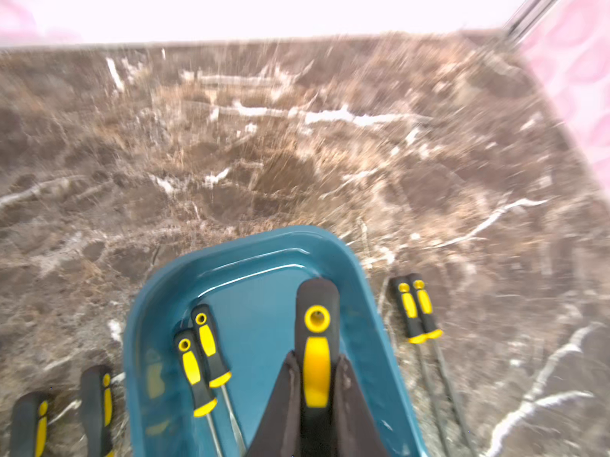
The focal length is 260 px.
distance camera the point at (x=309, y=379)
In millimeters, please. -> 81 millimeters
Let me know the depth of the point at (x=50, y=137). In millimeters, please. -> 254 millimeters
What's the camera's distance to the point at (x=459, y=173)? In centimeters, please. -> 33.5 centimeters
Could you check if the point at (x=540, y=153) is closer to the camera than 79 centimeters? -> yep
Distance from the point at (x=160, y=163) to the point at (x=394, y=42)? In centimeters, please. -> 37.2 centimeters
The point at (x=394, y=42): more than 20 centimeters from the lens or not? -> yep
